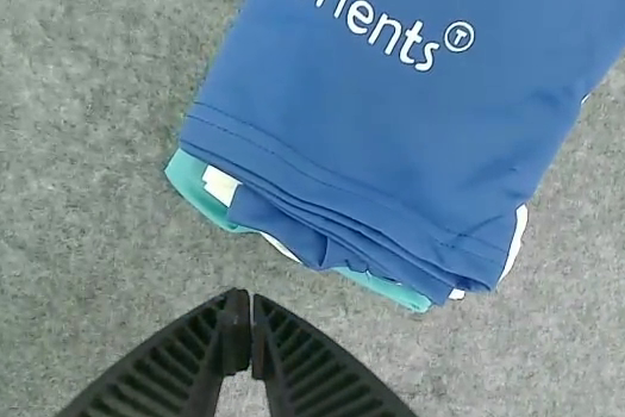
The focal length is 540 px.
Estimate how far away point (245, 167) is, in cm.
21.4
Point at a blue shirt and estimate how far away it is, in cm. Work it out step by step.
Location: (420, 111)
Opposite edges: (244, 3), (553, 157)
Size in the image = √((553 - 244)² + (157 - 3)²) = 345 px
Real size ≈ 14.6 cm
Depth = focal length × real size / size in the image = 540 × 14.6 / 345 = 22.9 cm
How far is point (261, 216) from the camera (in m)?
0.220
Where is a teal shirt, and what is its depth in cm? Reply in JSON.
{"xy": [188, 175], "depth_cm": 24.4}
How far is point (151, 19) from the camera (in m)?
0.247
